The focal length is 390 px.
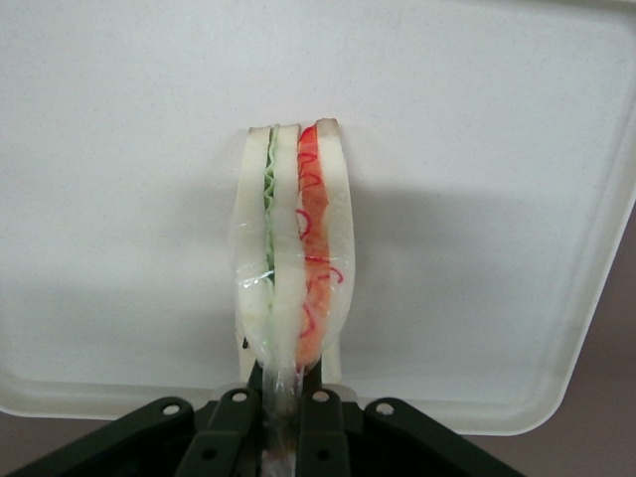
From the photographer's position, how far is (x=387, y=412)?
107 mm

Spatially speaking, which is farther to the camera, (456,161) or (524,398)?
(524,398)

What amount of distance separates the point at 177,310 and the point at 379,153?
5.90 inches

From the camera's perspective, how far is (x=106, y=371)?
0.243 m

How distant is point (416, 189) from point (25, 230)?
21.8 centimetres

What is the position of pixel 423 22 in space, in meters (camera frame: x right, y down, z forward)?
(0.051, -0.109, 0.188)

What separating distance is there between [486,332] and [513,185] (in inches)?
3.73

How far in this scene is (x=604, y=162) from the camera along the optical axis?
0.703ft

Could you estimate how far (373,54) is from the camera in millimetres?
192

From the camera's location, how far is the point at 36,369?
0.240 meters

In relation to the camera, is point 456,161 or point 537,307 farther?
point 537,307

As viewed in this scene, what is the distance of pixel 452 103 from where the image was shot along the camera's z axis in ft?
0.659

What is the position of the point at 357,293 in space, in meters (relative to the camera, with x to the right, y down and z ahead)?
(0.022, 0.030, 0.234)

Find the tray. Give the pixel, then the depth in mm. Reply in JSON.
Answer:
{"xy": [477, 119], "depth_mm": 204}

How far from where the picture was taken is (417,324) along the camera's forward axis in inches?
9.54

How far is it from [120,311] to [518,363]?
0.256 m

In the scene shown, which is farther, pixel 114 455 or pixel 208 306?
pixel 208 306

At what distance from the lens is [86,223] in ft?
0.697

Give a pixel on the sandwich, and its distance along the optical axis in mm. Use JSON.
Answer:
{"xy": [290, 248], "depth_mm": 159}
